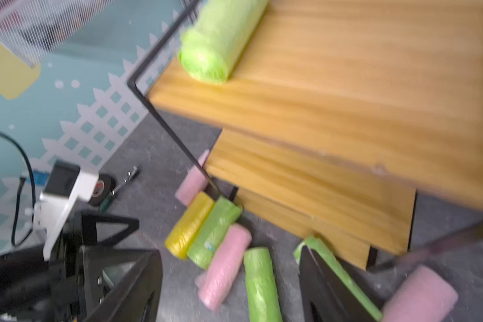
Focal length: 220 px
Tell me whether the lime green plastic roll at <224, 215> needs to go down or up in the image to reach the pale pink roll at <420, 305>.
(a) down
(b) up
a
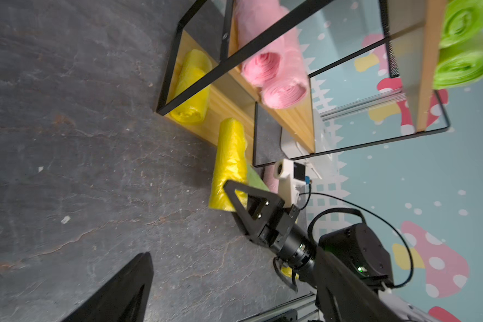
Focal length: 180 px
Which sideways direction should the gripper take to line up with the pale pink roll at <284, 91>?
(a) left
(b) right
b
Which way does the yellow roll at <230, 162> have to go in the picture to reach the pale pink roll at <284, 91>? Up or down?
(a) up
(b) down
a
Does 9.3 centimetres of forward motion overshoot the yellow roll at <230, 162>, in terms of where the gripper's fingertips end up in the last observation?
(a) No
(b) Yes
a
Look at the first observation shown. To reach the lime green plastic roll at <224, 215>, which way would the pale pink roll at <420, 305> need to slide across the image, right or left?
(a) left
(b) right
a
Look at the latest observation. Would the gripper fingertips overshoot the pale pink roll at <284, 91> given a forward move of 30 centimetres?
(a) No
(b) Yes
b
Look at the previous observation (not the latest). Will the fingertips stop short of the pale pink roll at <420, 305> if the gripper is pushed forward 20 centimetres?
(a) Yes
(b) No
b
